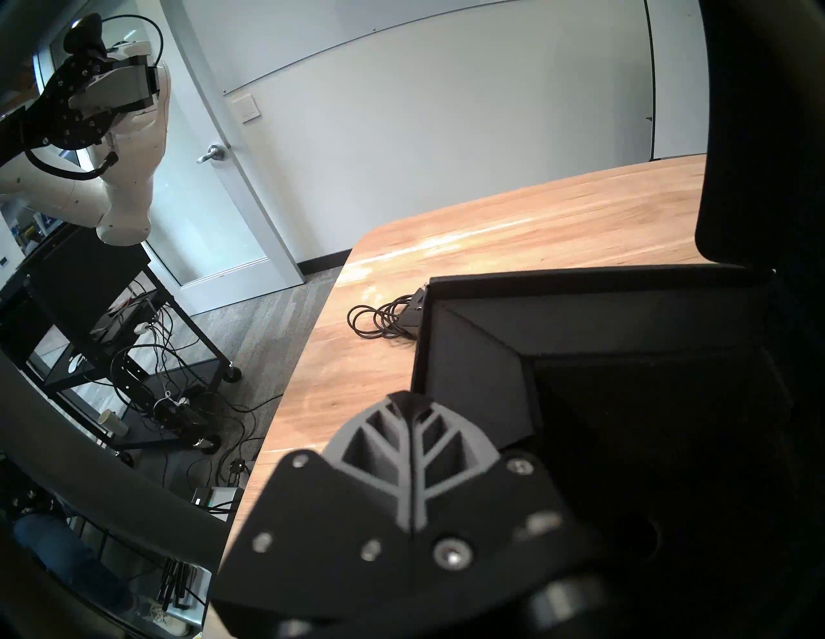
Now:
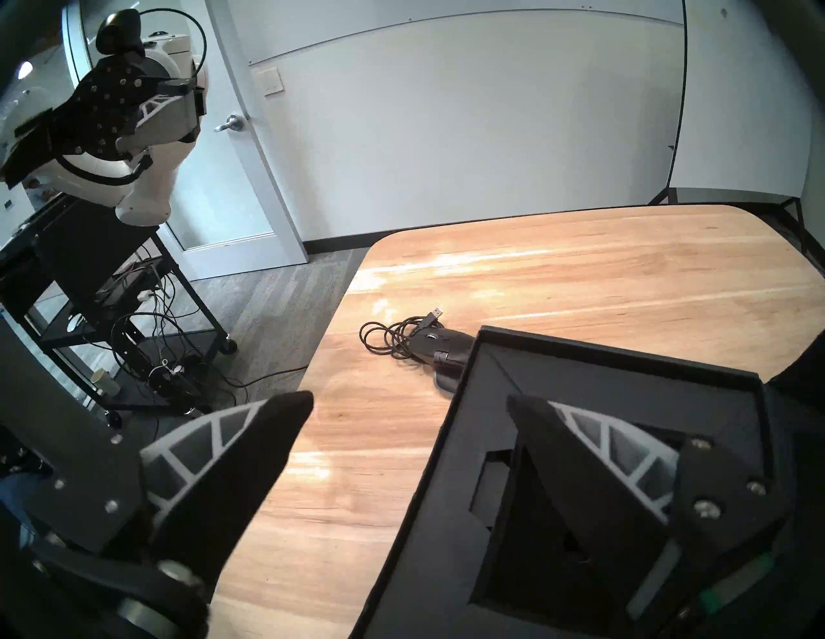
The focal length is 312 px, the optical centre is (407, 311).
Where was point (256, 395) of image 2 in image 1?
[263, 418]
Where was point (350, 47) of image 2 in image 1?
[320, 64]
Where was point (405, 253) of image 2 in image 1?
[391, 242]
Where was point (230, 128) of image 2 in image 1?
[212, 158]
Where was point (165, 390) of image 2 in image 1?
[172, 423]
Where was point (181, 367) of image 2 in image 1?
[186, 399]
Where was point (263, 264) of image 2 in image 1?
[260, 290]
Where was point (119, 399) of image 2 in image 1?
[127, 439]
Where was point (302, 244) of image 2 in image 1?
[297, 265]
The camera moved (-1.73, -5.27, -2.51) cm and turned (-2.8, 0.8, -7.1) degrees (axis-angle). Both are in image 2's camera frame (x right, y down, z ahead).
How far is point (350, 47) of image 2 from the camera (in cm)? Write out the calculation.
In image 1: (320, 64)
Lens distortion: too large to triangulate
Depth by eye ≈ 140.3 cm
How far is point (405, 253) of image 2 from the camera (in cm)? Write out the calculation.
In image 1: (391, 242)
Lens distortion: small
Corrected for the turn = (391, 242) rotated by (2.8, -0.8, 7.1) degrees = (396, 224)
Shift in y = 224 - 253 = -29 px
Pixels from centre = 224 - 311 = -87 px
Depth = (focal length × move down - pixels from centre × move ahead) / shift = (312 × (-5.27) - (-87) × (-2.51)) / (-29) = (-1644.24 - 218.37) / (-29) = -1862.61 / (-29) = 64.2 cm
